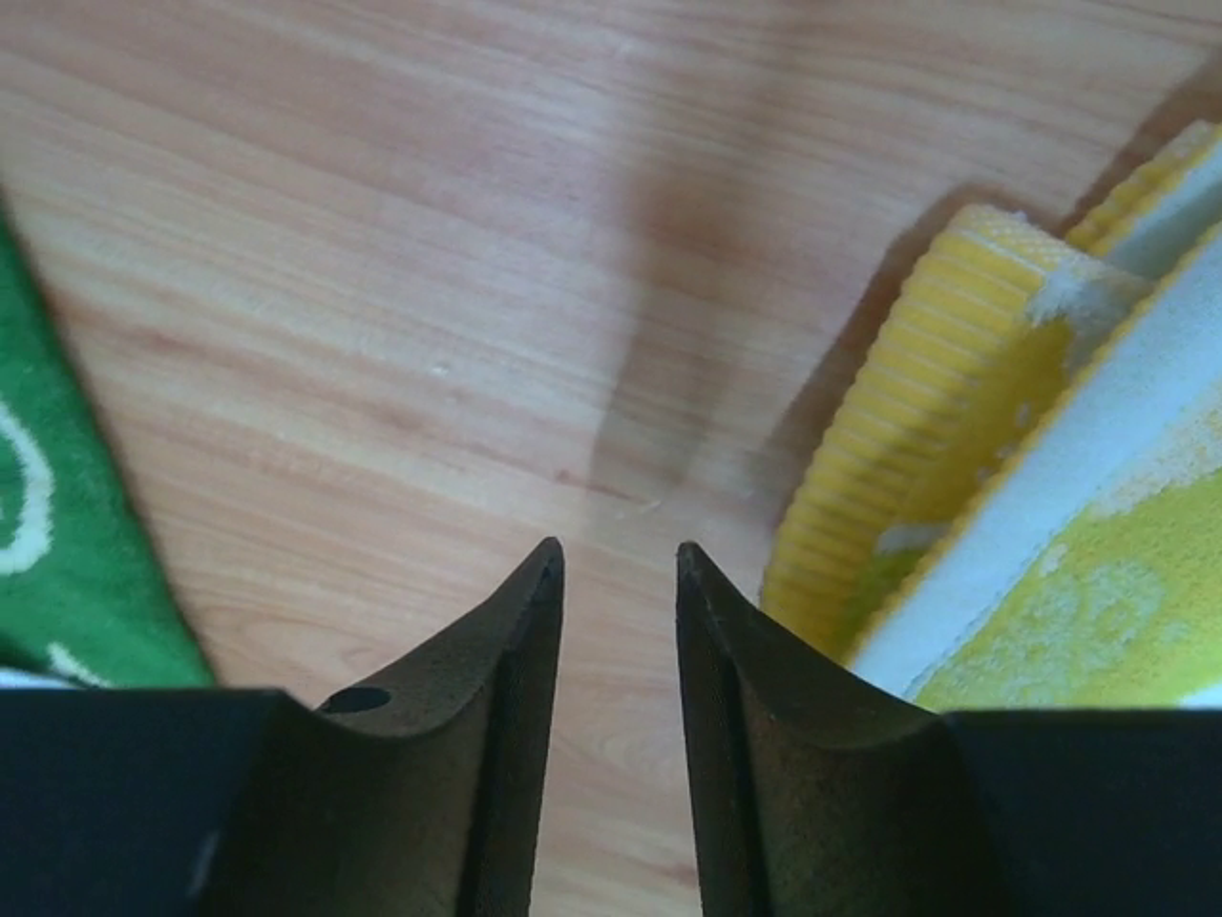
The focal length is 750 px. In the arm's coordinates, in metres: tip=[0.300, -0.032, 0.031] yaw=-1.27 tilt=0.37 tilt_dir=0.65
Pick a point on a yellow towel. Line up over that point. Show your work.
Yellow towel: at (995, 325)
Going straight down, the gripper lands at: (631, 507)
Offset right in the picture: about 0.062 m
Offset up in the picture: about 0.052 m
Picture right, in the arm's axes = (cos(yaw), sin(yaw)) = (cos(-1.27), sin(-1.27)) = (0.296, -0.955)
Picture up, in the arm's axes = (-sin(yaw), cos(yaw)) = (0.955, 0.296)
Move = offset right * picture right + offset up * picture up = 0.062 * (0.296, -0.955) + 0.052 * (0.955, 0.296) = (0.068, -0.044) m
Target = tip + move = (0.300, -0.032) + (0.068, -0.044) = (0.368, -0.076) m
Length of the move = sqrt(0.068^2 + (-0.044)^2) = 0.081 m
Lined up before moving (within 0.02 m)? 0.081 >= 0.02, so no
